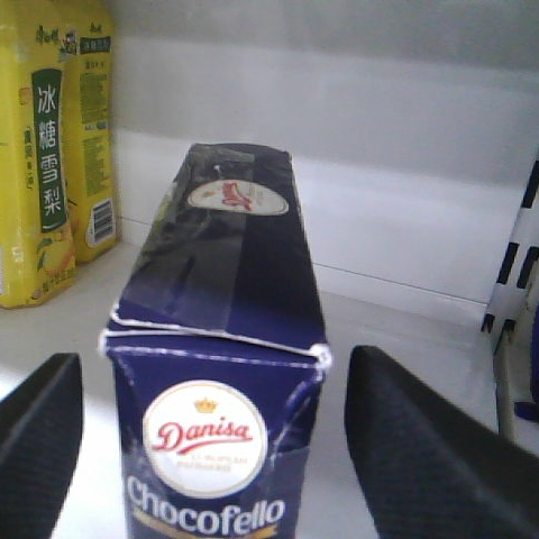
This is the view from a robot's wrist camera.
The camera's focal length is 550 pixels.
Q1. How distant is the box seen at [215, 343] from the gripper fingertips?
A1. about 24 mm

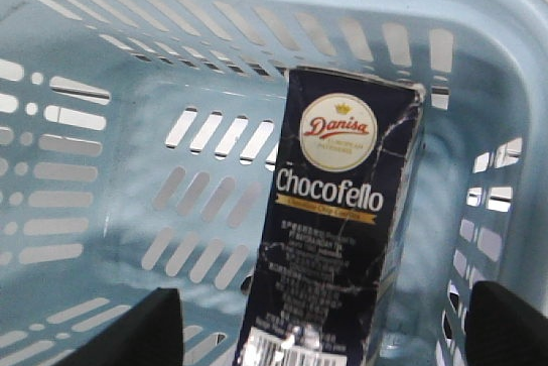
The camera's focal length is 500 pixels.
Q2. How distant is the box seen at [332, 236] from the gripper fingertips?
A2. about 29 mm

